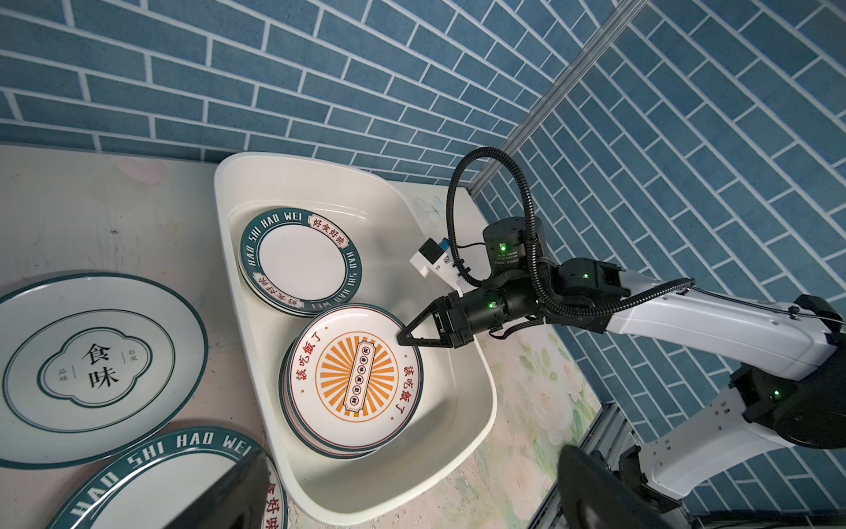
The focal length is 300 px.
**How far are the gripper fingertips from the sunburst plate at (357,370), in centimetres?**
32 cm

